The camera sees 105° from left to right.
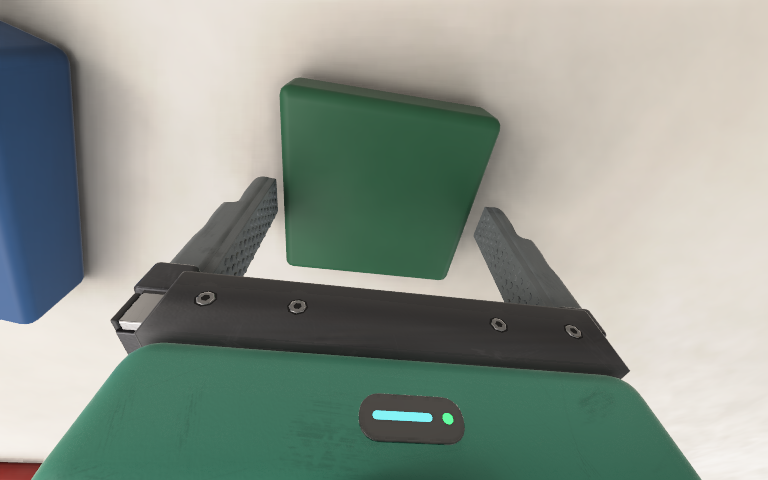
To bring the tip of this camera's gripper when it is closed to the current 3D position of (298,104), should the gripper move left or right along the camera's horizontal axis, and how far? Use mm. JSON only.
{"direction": "left", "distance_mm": 35}

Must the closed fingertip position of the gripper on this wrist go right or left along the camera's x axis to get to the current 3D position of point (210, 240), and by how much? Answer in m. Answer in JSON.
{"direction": "left", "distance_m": 0.059}

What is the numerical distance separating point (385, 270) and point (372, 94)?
0.10 m

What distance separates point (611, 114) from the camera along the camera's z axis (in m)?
0.16

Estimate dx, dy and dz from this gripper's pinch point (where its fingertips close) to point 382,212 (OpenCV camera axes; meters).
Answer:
(0.000, 0.003, -0.006)

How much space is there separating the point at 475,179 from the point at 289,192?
0.305 ft

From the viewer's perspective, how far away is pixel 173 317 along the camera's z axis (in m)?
0.06

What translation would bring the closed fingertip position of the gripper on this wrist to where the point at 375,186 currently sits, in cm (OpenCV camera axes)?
(-0.3, -1.0, -1.5)

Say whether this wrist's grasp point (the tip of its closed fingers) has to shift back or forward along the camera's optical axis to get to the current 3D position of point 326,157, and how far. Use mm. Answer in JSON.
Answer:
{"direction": "back", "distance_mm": 24}

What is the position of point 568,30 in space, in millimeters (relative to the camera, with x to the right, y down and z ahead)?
(86, -97, 139)

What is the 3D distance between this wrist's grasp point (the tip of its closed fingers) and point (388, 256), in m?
0.03

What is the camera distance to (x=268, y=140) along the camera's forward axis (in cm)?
16.4

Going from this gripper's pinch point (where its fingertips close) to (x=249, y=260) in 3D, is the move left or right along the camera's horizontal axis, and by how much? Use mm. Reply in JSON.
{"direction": "left", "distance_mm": 54}

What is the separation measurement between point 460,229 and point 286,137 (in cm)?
10.0

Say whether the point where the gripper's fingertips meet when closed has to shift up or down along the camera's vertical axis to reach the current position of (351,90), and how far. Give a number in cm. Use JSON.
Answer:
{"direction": "up", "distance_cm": 5.0}

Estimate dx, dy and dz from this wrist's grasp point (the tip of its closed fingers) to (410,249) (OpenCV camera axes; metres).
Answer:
(0.017, 0.023, 0.009)

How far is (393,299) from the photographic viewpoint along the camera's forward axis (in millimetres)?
78

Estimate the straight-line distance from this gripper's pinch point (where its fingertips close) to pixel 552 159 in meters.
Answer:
0.10

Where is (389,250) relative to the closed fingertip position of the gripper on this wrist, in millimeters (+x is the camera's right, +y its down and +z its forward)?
(4, 23, 9)

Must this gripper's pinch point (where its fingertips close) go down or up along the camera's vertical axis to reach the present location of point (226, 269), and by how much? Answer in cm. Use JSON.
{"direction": "down", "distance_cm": 2.7}
